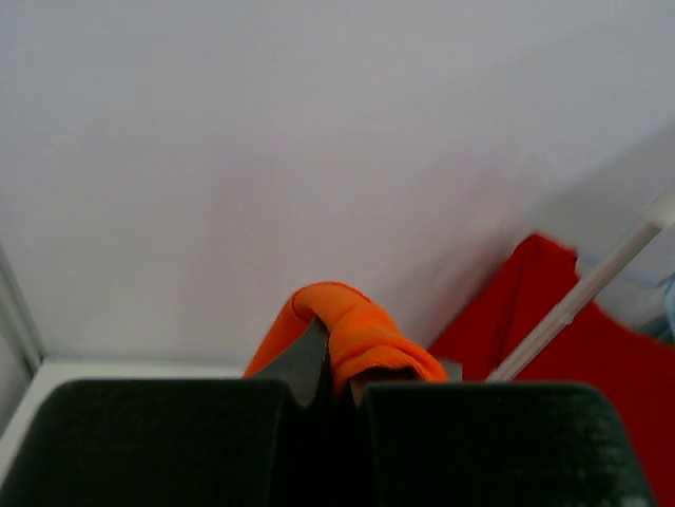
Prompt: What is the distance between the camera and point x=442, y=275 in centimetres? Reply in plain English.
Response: Somewhere near 66.4 centimetres.

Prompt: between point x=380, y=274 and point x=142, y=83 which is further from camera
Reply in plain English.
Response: Point x=380, y=274, I'd say.

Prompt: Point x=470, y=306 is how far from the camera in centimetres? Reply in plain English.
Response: It's roughly 69.0 centimetres from the lens.

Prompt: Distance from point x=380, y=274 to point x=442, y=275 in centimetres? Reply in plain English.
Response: Approximately 10.3 centimetres.

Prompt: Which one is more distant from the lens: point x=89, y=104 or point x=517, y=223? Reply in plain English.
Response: Point x=517, y=223.

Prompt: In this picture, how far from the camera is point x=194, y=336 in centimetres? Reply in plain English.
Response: It's 69.5 centimetres away.

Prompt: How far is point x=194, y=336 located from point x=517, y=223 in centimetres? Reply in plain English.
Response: About 54.9 centimetres apart.

